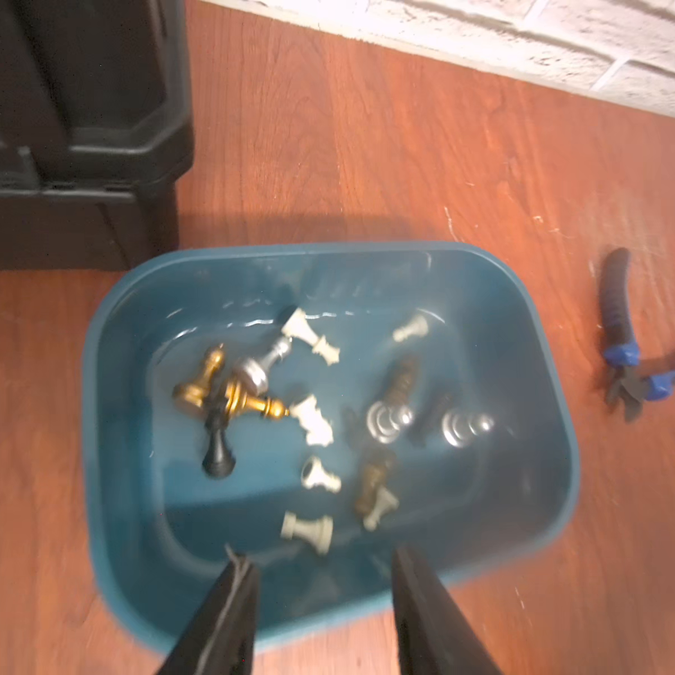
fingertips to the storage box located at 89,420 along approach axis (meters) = 0.06
